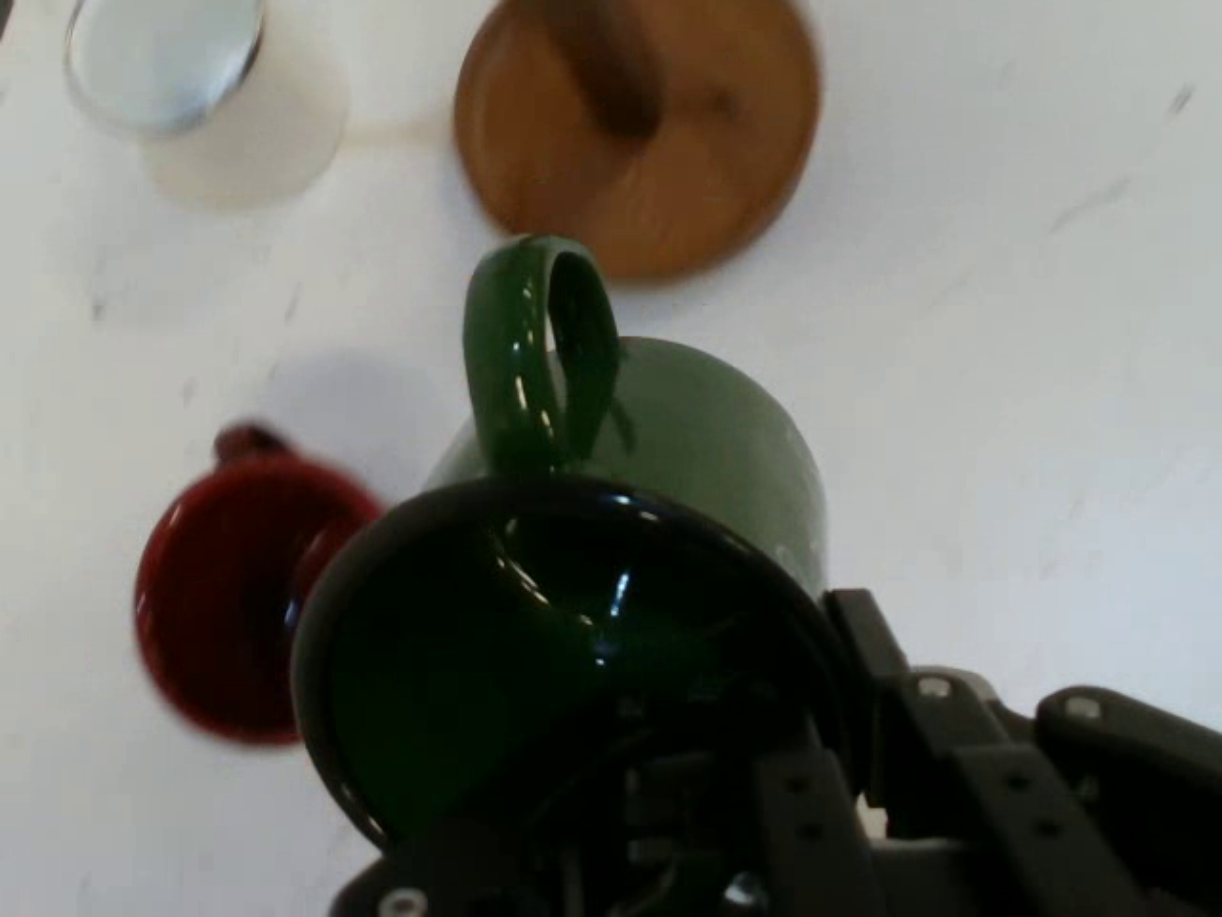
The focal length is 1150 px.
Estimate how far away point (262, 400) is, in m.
0.492
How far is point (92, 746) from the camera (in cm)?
48.0
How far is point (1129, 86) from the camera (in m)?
0.426
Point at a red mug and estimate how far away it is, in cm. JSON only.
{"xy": [222, 591], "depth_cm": 42.2}
